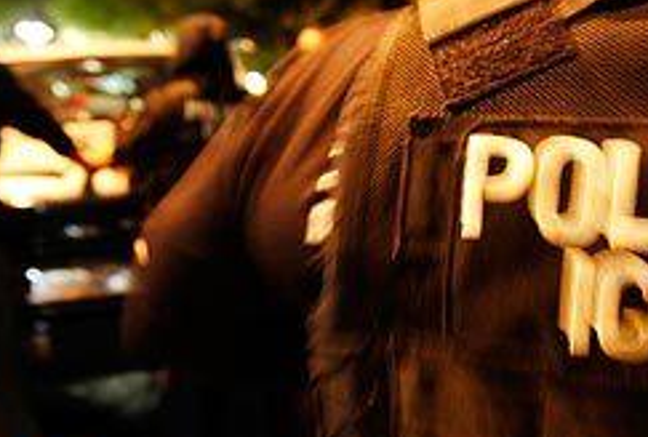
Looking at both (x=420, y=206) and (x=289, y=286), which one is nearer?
(x=420, y=206)

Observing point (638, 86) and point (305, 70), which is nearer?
point (638, 86)

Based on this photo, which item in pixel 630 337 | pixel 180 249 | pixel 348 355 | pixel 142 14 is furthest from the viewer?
pixel 142 14

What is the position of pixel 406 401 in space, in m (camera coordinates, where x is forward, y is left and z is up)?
(0.93, -0.09, -0.20)

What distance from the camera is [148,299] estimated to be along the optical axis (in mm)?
1317

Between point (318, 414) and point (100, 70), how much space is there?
519 centimetres

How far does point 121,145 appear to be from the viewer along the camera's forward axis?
4.03m

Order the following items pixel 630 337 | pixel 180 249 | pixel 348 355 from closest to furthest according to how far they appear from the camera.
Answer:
pixel 630 337 < pixel 348 355 < pixel 180 249

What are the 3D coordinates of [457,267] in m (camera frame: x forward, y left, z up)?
(0.88, -0.14, -0.05)

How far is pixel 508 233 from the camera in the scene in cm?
86

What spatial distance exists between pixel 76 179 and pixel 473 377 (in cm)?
401

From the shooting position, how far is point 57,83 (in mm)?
5796

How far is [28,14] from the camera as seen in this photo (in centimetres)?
6533

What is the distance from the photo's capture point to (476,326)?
88 cm

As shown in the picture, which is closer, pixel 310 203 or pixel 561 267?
pixel 561 267

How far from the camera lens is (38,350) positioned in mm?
4244

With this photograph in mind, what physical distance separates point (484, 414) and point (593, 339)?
148 millimetres

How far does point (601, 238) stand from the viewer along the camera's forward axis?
32.0 inches

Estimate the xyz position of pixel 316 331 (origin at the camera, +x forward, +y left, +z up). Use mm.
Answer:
(1015, 7, -136)

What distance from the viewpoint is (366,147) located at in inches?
37.0

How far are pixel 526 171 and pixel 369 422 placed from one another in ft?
1.11

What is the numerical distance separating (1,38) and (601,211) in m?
70.4

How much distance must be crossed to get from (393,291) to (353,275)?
0.17ft
